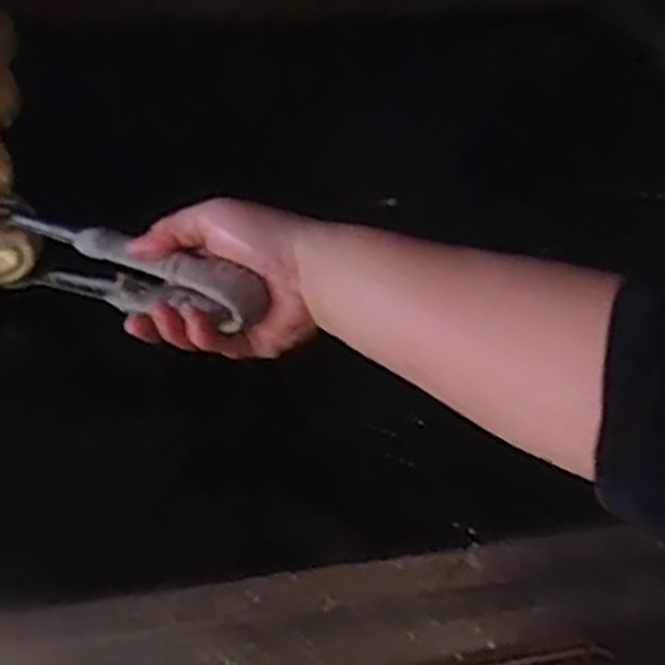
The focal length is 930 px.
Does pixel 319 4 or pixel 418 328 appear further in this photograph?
pixel 319 4

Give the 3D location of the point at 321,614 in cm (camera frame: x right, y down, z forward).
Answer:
(-0.5, 13.9, 45.5)

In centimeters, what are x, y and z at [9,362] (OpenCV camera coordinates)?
(-22.3, 2.1, 64.7)

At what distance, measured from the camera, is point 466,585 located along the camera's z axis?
46.9 cm

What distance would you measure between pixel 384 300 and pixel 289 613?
0.529ft

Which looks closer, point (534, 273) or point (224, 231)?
point (534, 273)

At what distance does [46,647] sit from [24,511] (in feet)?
0.771

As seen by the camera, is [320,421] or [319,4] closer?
[320,421]

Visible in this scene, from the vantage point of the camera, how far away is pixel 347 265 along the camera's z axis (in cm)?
47.6

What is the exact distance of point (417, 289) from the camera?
17.99 inches

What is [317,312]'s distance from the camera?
48.8cm

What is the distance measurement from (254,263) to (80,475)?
250mm

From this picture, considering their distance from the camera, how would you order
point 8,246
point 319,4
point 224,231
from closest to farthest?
point 224,231 < point 8,246 < point 319,4

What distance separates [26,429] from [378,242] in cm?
31.9

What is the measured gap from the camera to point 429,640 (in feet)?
1.507

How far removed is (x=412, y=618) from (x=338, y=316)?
0.157 m

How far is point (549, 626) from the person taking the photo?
0.465m

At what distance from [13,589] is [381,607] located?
312 millimetres

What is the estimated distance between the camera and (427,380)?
0.473 m

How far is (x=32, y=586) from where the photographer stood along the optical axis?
0.650 metres

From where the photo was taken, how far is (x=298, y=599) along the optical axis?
17.92 inches

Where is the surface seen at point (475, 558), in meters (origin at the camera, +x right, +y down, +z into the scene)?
(0.074, 0.116, 0.472)

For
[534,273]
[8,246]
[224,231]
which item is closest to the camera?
[534,273]
